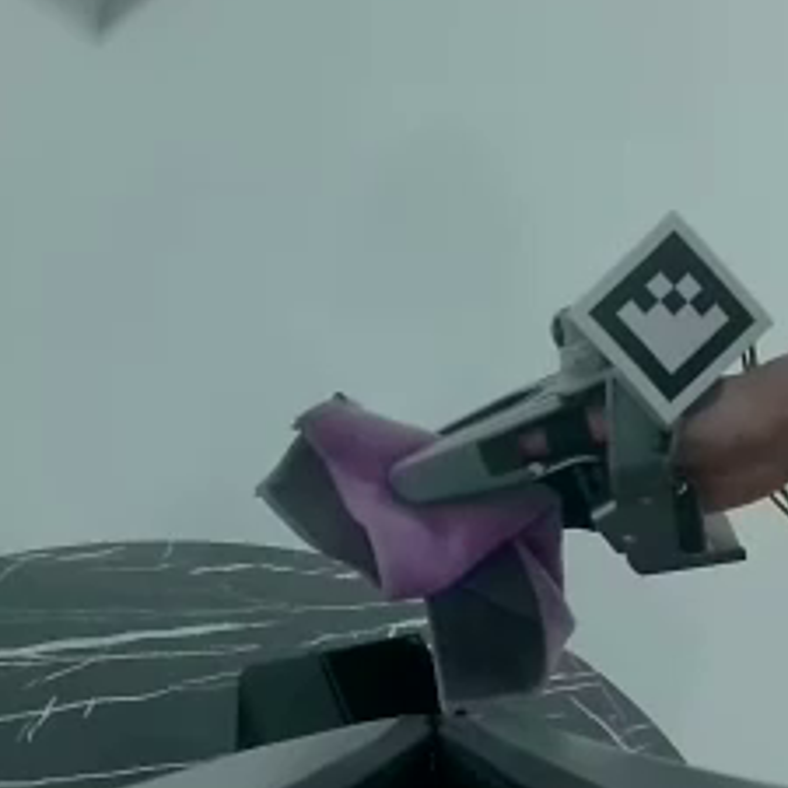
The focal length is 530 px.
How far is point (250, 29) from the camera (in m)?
0.744
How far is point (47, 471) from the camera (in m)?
0.850
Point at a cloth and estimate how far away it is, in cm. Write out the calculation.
Location: (485, 565)
Edge pixels: (327, 405), (555, 666)
Span in pixels = sqrt((555 - 327)^2 + (666 - 405)^2) = 347 px
Physical span: about 20.1 cm
Distance from the camera = focal length * physical span / span in pixels = 530 * 20.1 / 347 = 30.7 cm
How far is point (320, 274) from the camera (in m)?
0.797
